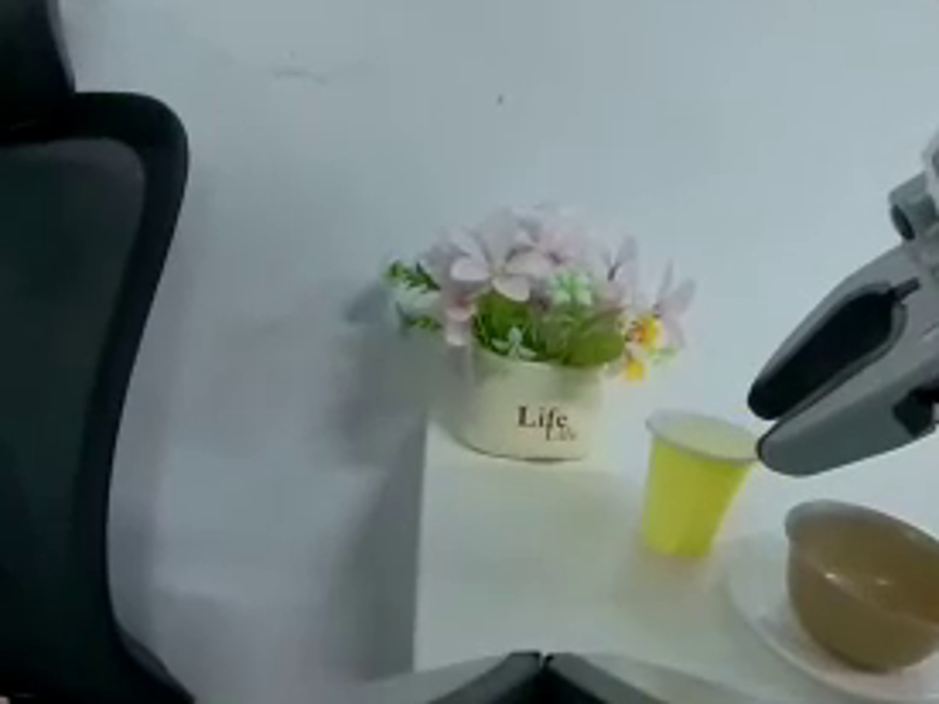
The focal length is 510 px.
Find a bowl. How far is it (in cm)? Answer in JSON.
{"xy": [916, 599], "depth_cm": 24.9}
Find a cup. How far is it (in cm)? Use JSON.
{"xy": [701, 459], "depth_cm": 28.5}
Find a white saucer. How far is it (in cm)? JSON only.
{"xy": [756, 562], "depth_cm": 30.4}
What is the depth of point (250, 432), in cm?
47.5
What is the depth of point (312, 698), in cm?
58.9
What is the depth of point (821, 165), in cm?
48.0
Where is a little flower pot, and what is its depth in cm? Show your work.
Location: (520, 411)
Edge pixels: (453, 396), (594, 422)
Span in pixels = sqrt((594 - 453)^2 + (422 - 396)^2) = 143 px
Actual span ≈ 11.4 cm
Depth = focal length * actual span / span in pixels = 510 * 11.4 / 143 = 40.7 cm
